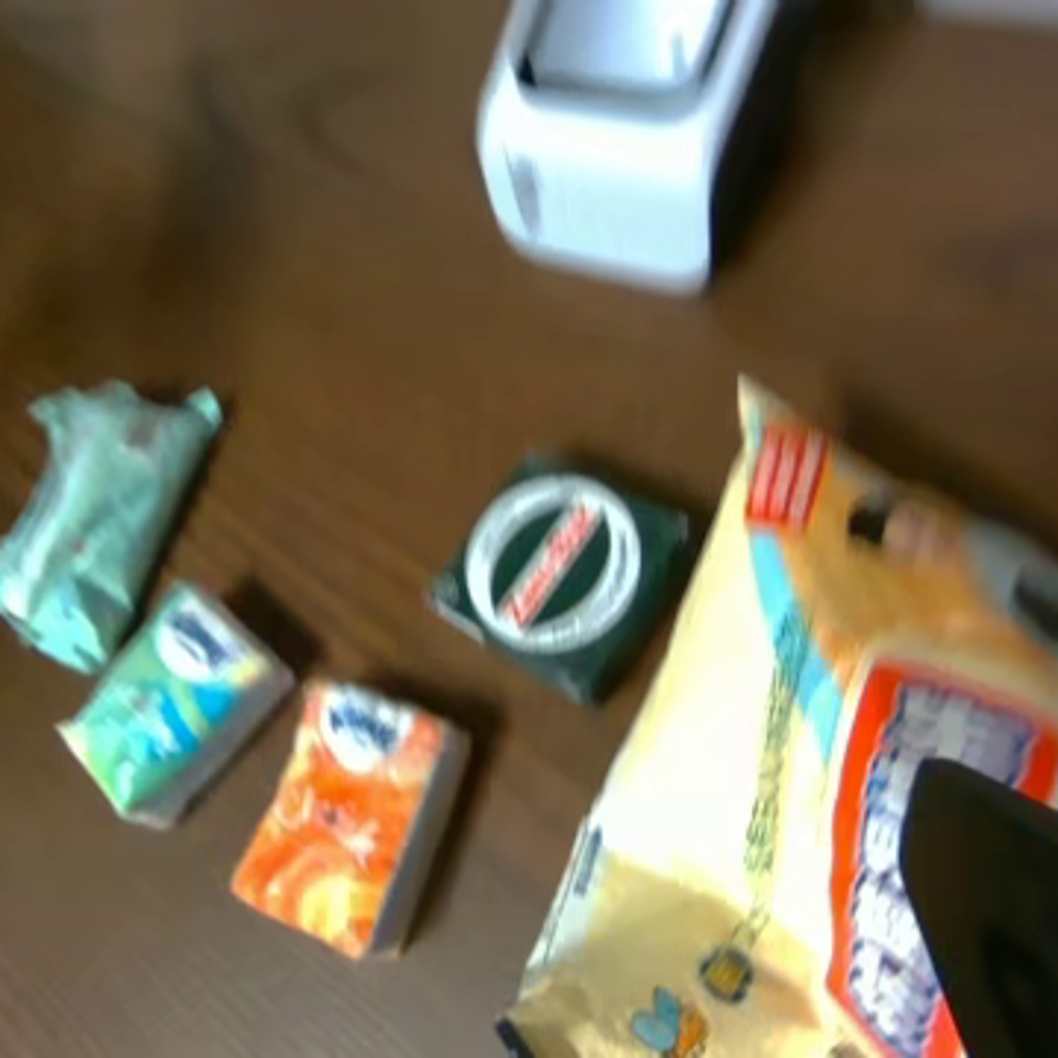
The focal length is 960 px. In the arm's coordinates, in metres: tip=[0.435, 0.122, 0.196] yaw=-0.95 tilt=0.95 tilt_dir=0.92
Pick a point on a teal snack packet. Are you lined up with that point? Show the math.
Teal snack packet: pixel (60, 574)
Where the gripper would land, going straight down: (646, 949)
Offset right in the image ≈ -0.210 m
Offset up in the image ≈ 0.136 m
Image right, in the arm's axes = (cos(yaw), sin(yaw)) = (cos(-0.95), sin(-0.95)) = (0.582, -0.813)
Image up, in the arm's axes = (-sin(yaw), cos(yaw)) = (0.813, 0.582)
Move = offset right × image right + offset up × image up = -0.210 × (0.582, -0.813) + 0.136 × (0.813, 0.582) = (-0.012, 0.250) m
New position = tip + move = (0.435, 0.122) + (-0.012, 0.250) = (0.423, 0.372) m
Length of the move = √((-0.012)² + 0.250²) = 0.250 m
Lined up (within 0.02 m)? 0.250 ≥ 0.02, so no
